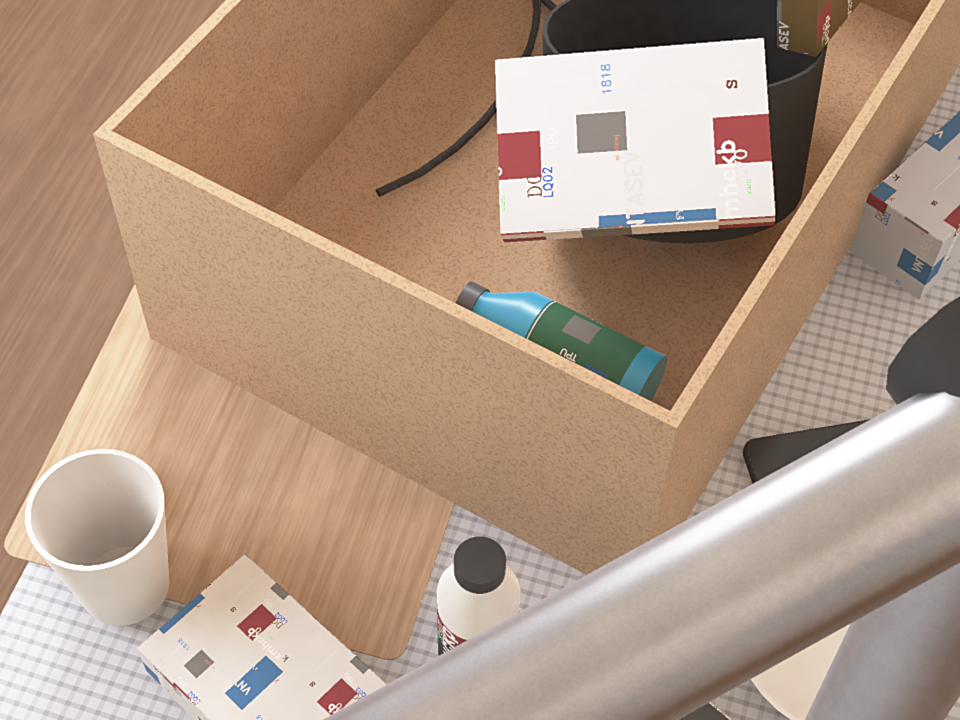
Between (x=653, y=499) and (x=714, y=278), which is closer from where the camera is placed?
(x=653, y=499)

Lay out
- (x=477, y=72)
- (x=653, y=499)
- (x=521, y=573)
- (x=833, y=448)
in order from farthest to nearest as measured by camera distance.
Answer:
1. (x=477, y=72)
2. (x=521, y=573)
3. (x=653, y=499)
4. (x=833, y=448)

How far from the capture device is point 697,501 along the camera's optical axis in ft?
3.54

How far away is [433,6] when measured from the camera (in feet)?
4.28

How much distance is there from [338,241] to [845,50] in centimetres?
46.0

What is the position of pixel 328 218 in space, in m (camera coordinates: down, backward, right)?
(-0.108, -1.207, -0.116)

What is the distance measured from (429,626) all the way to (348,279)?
246mm

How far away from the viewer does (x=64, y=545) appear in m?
1.00

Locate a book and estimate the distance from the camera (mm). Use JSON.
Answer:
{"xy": [634, 141], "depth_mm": 1012}

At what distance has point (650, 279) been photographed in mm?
1180

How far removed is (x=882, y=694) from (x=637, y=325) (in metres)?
0.66

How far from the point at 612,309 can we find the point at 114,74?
1.35m

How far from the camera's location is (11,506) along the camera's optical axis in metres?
1.90

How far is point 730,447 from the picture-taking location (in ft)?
3.62

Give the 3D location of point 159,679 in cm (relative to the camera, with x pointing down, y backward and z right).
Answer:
(19.9, -98.6, -20.0)

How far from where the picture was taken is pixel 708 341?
1.15 m

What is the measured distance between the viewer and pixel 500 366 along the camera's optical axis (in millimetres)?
906

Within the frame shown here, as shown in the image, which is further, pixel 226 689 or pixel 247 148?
pixel 247 148
